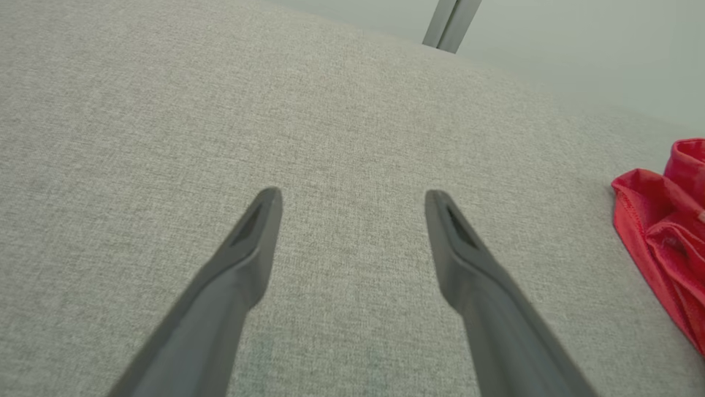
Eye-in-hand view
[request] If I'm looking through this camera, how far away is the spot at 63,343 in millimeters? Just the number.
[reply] 130
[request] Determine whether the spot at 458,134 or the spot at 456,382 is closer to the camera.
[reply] spot at 456,382
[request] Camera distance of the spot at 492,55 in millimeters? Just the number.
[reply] 728
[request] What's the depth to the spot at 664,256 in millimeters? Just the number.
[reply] 222
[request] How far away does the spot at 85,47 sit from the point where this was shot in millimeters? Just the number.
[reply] 241
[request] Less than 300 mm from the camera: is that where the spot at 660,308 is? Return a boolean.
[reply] true
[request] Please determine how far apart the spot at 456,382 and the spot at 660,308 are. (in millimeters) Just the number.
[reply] 151
